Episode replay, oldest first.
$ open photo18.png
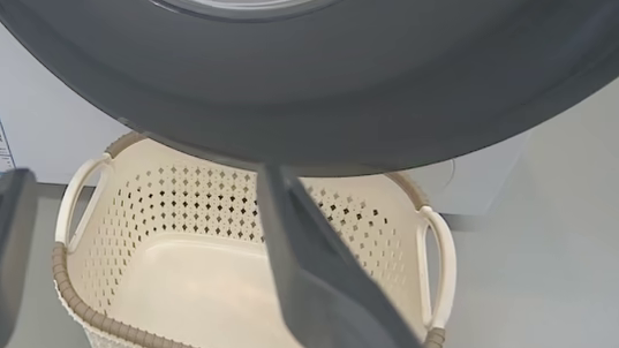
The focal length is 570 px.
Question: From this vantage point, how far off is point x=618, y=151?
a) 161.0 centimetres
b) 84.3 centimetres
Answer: b

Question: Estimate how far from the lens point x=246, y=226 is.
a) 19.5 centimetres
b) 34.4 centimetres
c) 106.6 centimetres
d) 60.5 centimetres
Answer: d

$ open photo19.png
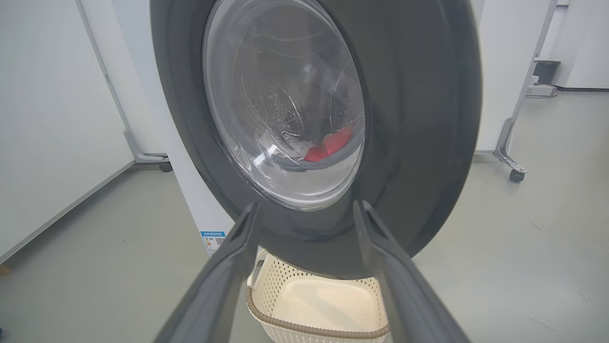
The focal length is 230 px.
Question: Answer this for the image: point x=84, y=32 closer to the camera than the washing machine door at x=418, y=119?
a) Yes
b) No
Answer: b

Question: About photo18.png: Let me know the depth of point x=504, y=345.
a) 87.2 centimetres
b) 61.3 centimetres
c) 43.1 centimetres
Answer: b

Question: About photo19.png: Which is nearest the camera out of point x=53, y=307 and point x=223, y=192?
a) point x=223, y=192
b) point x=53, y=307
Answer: a

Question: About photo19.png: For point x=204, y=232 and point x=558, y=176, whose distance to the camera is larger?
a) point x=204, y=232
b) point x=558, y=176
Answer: b

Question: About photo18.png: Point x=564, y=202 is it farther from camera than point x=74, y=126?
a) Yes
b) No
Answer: a

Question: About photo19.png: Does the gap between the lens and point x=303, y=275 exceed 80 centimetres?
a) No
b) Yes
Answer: a

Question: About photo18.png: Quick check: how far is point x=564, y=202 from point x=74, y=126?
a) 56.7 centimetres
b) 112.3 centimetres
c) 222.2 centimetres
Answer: a

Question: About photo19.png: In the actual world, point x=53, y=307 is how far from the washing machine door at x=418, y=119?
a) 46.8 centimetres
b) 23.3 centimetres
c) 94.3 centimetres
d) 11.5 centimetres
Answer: c

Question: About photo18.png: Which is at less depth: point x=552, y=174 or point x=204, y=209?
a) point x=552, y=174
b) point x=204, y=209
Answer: b

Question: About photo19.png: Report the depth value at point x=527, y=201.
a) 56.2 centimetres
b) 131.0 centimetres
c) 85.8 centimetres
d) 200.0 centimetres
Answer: c

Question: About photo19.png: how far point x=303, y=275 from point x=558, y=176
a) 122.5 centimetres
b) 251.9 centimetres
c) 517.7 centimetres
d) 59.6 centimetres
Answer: a

